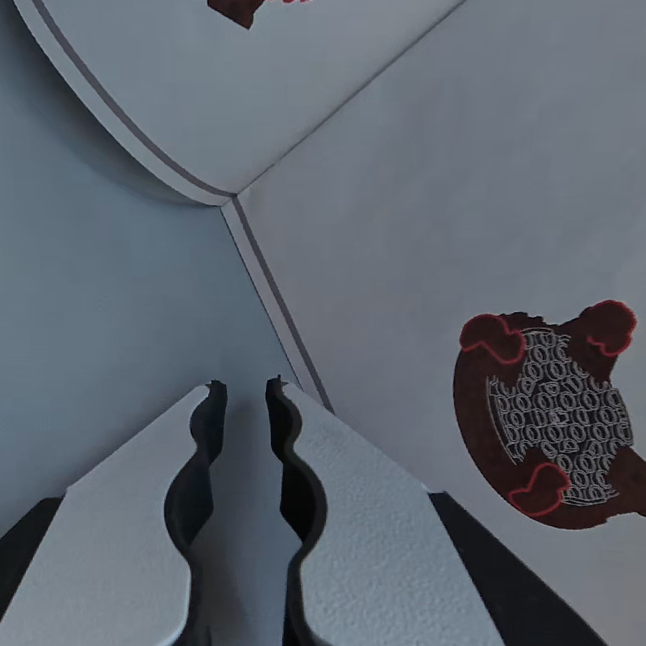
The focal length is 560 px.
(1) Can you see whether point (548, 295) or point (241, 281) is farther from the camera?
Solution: Point (241, 281).
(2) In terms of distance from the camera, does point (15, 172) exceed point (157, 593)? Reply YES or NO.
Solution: YES.
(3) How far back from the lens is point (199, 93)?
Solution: About 14.9 cm.
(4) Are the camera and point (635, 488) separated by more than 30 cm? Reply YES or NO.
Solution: NO.
